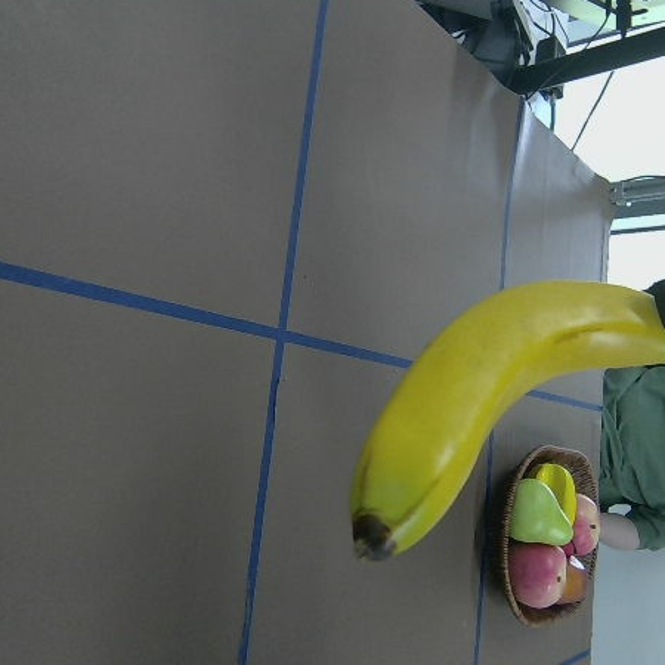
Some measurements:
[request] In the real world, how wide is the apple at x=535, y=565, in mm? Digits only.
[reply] 68
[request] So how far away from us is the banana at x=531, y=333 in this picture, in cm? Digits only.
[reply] 29.1
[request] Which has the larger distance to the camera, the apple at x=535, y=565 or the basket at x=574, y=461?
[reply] basket
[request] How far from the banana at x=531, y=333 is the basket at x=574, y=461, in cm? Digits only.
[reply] 78.8
